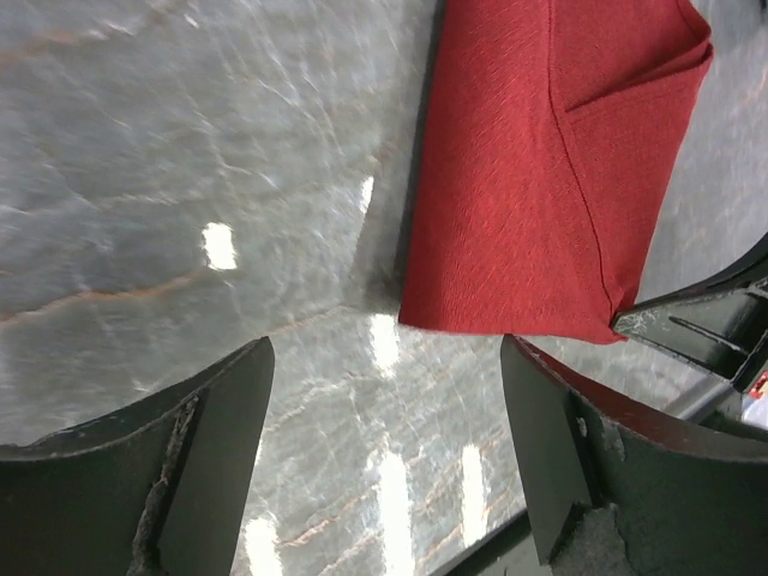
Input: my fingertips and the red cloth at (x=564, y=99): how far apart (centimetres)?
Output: 20.1cm
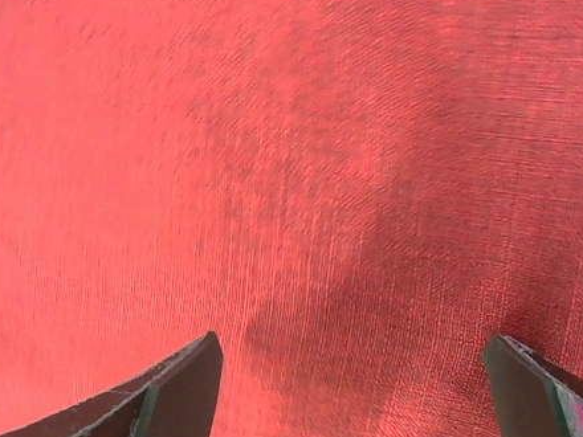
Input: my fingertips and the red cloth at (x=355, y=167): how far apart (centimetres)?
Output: 5.3cm
